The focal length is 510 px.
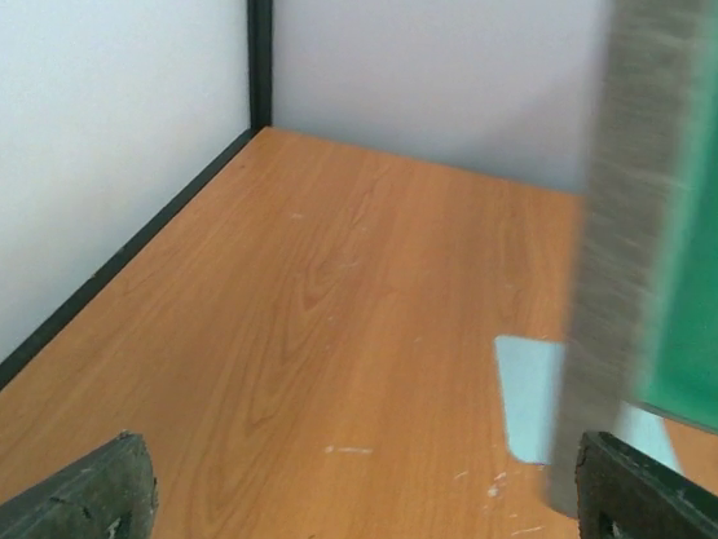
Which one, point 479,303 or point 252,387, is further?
point 479,303

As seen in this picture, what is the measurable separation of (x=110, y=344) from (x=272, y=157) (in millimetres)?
377

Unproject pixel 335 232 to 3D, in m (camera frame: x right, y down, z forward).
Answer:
(-0.027, -0.044, 0.599)

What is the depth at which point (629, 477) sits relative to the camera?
73mm

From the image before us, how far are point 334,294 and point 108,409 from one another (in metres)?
0.230

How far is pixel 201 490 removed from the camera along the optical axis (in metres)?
0.345

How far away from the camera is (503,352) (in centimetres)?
48.0

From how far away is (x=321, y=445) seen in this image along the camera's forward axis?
382 millimetres

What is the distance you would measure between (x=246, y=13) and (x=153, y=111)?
0.259 m

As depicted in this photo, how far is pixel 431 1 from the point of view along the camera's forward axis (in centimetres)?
68.0

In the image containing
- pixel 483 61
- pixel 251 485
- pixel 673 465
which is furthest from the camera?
pixel 483 61

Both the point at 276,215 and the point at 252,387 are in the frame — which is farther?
the point at 276,215

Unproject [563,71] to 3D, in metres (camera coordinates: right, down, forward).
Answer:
(0.275, -0.266, 0.685)

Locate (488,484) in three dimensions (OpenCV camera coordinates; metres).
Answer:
(0.097, 0.161, 0.374)

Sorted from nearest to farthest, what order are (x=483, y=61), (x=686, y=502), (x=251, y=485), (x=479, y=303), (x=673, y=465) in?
(x=686, y=502)
(x=251, y=485)
(x=673, y=465)
(x=479, y=303)
(x=483, y=61)

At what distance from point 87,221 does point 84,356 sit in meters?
0.144

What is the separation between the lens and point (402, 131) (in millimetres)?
791

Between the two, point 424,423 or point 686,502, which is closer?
point 686,502

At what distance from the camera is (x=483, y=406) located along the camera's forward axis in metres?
0.429

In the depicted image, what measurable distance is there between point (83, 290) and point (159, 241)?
0.092 m

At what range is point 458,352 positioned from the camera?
474 millimetres

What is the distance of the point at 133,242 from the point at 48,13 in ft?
0.786

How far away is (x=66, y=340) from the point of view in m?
0.430
